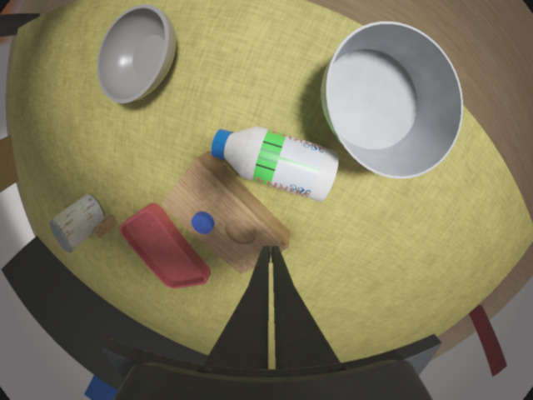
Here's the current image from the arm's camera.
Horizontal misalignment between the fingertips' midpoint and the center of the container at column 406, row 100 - 15 centimetres
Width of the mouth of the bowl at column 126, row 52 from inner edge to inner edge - 11 centimetres
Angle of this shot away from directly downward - 29°
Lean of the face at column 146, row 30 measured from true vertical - 55°
